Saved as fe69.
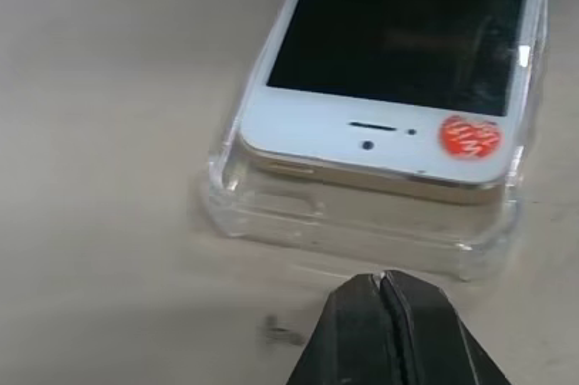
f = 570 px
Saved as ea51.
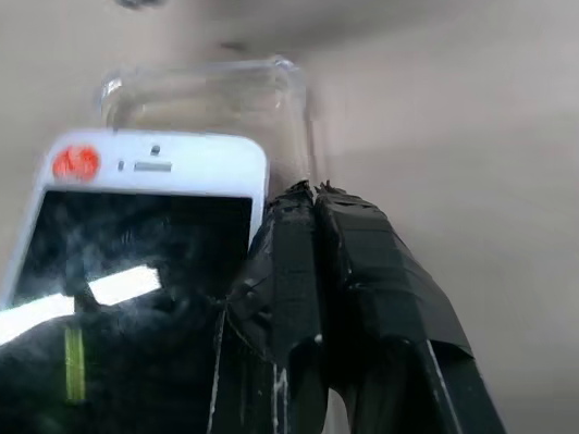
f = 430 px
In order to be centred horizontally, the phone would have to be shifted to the right.
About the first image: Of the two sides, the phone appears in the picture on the right.
